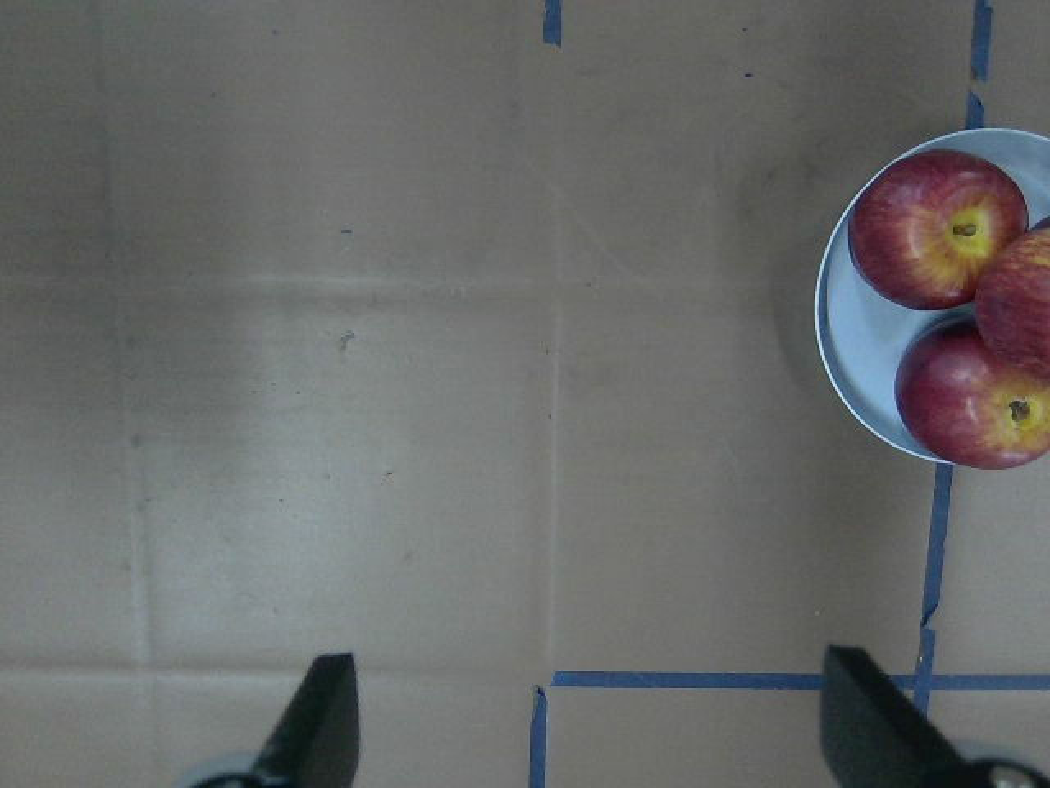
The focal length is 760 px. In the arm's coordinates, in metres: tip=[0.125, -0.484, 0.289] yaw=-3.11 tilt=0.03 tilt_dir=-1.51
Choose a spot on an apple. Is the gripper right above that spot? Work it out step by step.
Apple: at (939, 212)
Going straight down, the gripper lands at: (550, 452)
Offset right in the image ≈ 0.185 m
Offset up in the image ≈ 0.123 m
Image right, in the arm's axes = (cos(yaw), sin(yaw)) = (cos(-3.11), sin(-3.11)) = (-1.000, -0.032)
Image up, in the arm's axes = (-sin(yaw), cos(yaw)) = (0.032, -1.000)
Move = offset right · image right + offset up · image up = 0.185 · (-1.000, -0.032) + 0.123 · (0.032, -1.000) = (-0.181, -0.129) m
Target = tip + move = (0.125, -0.484) + (-0.181, -0.129) = (-0.056, -0.613) m
Distance to move = √((-0.181)² + (-0.129)²) = 0.222 m
Lined up (within 0.02 m)? 0.222 ≥ 0.02, so no
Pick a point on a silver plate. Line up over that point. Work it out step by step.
Silver plate: at (865, 332)
Going straight down, the gripper lands at: (550, 452)
Offset right in the image ≈ 0.181 m
Offset up in the image ≈ 0.067 m
Image right, in the arm's axes = (cos(yaw), sin(yaw)) = (cos(-3.11), sin(-3.11)) = (-1.000, -0.032)
Image up, in the arm's axes = (-sin(yaw), cos(yaw)) = (0.032, -1.000)
Move = offset right · image right + offset up · image up = 0.181 · (-1.000, -0.032) + 0.067 · (0.032, -1.000) = (-0.179, -0.073) m
Target = tip + move = (0.125, -0.484) + (-0.179, -0.073) = (-0.054, -0.557) m
Distance to move = √((-0.179)² + (-0.073)²) = 0.193 m
Lined up before the move (within 0.02 m)? 0.193 ≥ 0.02, so no
